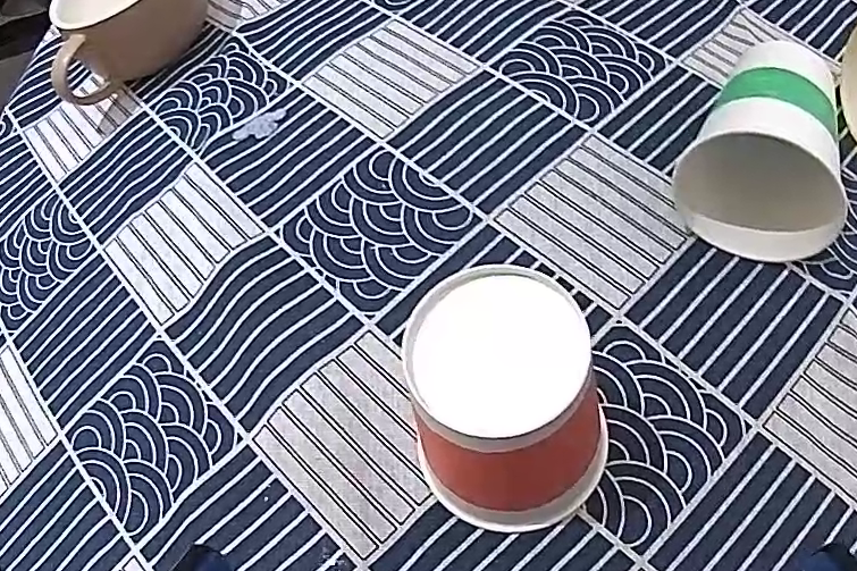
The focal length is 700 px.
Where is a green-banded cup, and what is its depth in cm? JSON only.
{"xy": [766, 151], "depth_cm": 25.9}
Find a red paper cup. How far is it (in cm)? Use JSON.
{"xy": [511, 401], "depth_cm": 19.0}
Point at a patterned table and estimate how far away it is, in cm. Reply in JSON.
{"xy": [346, 231], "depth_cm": 32.1}
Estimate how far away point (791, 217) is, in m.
0.282
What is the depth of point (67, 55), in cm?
31.3
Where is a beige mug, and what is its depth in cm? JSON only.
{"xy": [131, 3], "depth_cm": 31.6}
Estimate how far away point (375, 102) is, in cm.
35.2
